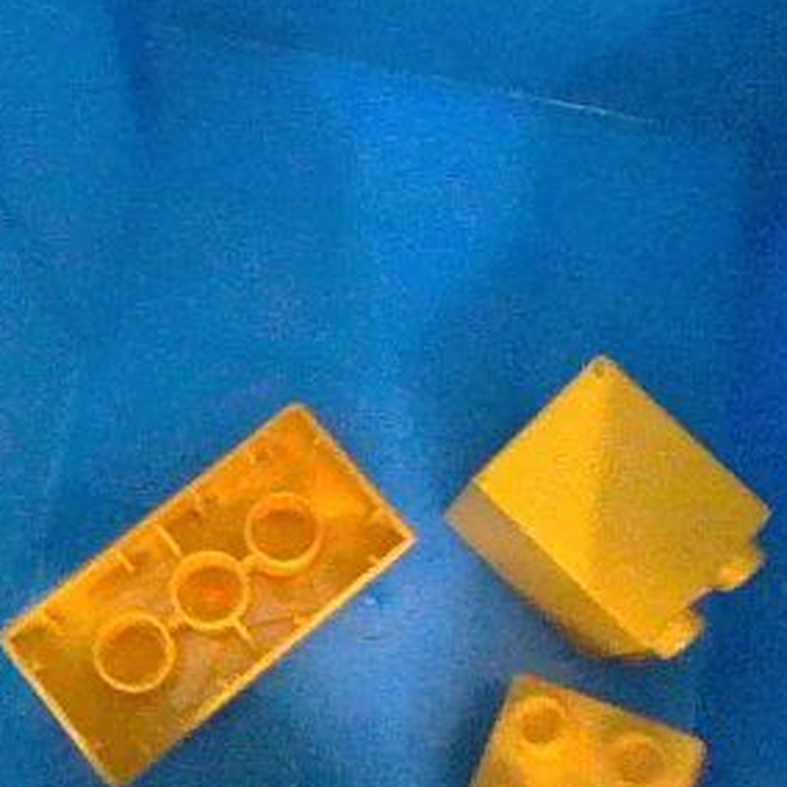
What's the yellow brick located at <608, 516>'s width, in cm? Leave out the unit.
3.8
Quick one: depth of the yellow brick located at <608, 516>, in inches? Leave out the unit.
6.9
